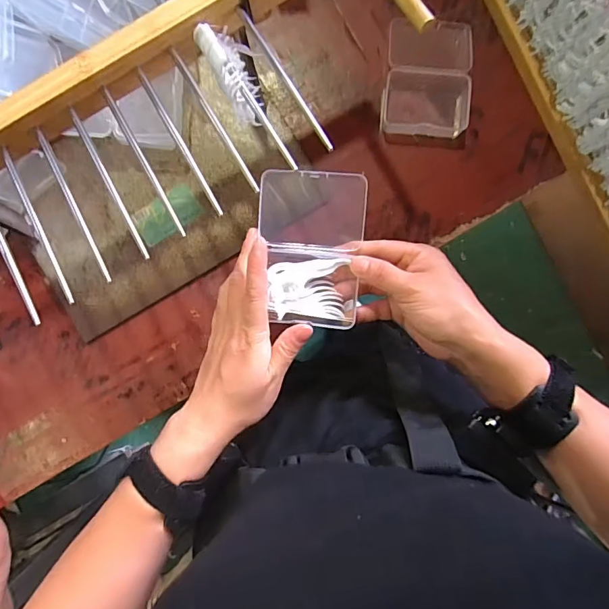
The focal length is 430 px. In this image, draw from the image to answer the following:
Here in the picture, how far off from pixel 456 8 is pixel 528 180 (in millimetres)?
201

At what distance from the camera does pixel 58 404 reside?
17.62 inches

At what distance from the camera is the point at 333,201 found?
0.455 metres

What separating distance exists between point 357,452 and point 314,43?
0.414m

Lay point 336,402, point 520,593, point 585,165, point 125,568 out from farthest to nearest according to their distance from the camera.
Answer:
1. point 585,165
2. point 336,402
3. point 125,568
4. point 520,593

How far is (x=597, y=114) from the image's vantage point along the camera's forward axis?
40.4cm

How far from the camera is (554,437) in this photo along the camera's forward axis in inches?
11.69

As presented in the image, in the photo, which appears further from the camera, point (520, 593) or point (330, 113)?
point (330, 113)

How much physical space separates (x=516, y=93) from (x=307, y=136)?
228 millimetres

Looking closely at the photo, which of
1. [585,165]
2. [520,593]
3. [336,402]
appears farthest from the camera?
[585,165]

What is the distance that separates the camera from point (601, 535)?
31.7 centimetres

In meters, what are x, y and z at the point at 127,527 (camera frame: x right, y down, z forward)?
(-0.126, 0.159, 0.304)

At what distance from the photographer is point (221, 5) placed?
0.300 meters

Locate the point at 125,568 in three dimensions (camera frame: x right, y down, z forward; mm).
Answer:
(-123, 181, 294)

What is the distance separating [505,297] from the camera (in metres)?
1.516

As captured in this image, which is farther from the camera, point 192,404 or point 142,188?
point 142,188

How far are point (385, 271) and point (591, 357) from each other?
1.520m

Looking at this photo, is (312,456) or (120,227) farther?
(120,227)

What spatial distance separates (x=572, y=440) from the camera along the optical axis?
296 mm

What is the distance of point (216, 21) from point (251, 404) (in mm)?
279

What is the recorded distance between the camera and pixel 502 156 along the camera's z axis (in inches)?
18.13

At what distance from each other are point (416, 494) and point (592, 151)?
1.312 feet

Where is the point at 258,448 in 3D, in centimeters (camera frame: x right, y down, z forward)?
(-3.8, 12.1, 36.0)
